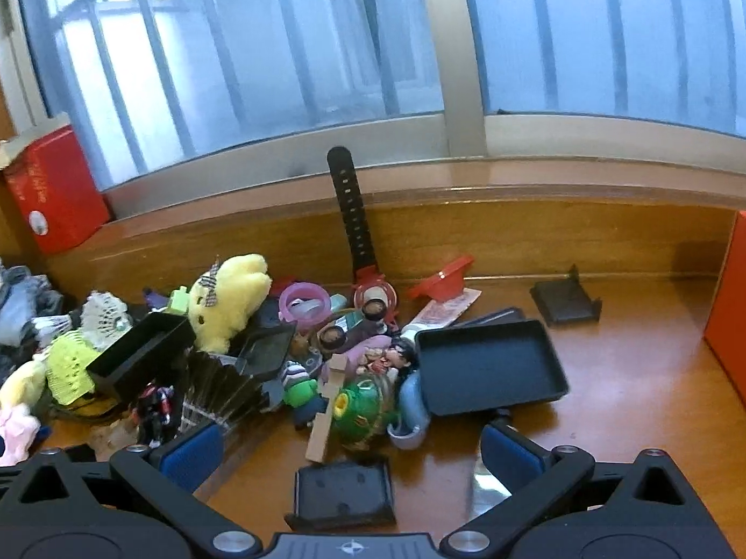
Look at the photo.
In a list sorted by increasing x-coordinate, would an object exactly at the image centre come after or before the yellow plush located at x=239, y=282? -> After
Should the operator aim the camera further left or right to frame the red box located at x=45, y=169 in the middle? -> Left
